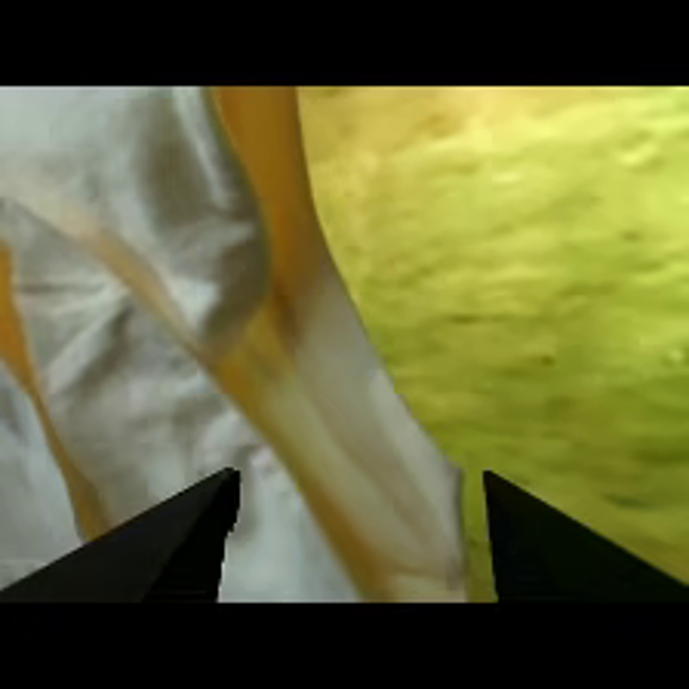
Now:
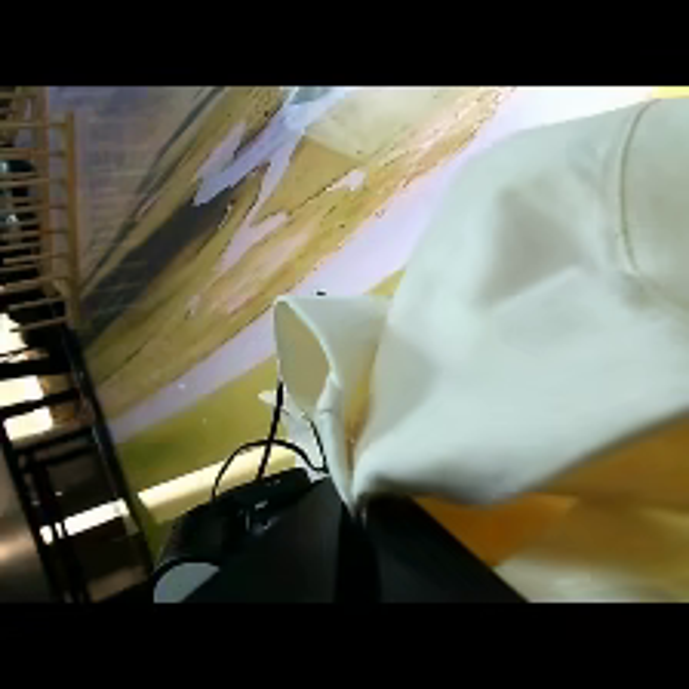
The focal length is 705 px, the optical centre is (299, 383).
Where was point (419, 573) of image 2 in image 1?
on the gripper
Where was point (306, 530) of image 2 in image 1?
on the gripper
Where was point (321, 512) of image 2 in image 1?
on the gripper
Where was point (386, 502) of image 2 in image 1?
on the gripper
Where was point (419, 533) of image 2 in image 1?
on the gripper
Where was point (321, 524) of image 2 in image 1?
on the gripper
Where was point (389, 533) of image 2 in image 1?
on the gripper
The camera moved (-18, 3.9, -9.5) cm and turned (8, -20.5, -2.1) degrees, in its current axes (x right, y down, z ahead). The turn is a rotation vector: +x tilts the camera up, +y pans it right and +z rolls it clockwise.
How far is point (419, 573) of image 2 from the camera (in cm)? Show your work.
In image 1: it moves with the camera, so can't triangulate
Estimated depth ~ 11.1 cm
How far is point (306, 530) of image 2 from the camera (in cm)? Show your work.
In image 1: it moves with the camera, so can't triangulate
Estimated depth ~ 12.9 cm
